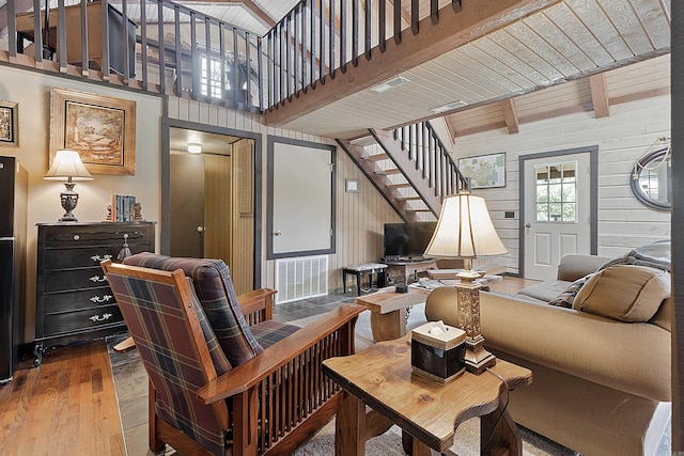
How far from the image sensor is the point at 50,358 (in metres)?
2.72

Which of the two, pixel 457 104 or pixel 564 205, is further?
pixel 564 205

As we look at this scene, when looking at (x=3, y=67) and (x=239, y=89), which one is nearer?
(x=3, y=67)

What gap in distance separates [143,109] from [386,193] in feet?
11.7

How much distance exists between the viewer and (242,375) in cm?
115

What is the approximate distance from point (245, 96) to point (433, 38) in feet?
8.60

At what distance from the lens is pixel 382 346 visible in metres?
1.45

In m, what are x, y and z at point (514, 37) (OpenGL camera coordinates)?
(1.14, 1.26, -2.25)

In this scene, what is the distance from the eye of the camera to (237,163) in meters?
4.65

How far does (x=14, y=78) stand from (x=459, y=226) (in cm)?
373

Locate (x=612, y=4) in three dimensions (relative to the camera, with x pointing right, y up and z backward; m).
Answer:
(1.54, 1.27, -1.93)

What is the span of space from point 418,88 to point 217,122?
2296 millimetres

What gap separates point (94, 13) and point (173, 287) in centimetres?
362

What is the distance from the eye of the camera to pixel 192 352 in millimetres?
1126

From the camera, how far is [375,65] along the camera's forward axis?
9.04 ft

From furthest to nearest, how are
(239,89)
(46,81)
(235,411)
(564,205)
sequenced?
(564,205) > (239,89) > (46,81) > (235,411)

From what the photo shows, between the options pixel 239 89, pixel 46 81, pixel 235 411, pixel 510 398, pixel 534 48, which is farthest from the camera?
pixel 239 89

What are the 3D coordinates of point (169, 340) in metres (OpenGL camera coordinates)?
(-0.61, -0.39, -1.20)

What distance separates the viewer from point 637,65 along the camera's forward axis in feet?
14.3

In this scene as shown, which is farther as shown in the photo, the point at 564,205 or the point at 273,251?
the point at 564,205

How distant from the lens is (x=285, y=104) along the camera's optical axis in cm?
387

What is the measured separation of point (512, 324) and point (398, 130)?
364cm

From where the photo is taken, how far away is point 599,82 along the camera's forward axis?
454 centimetres
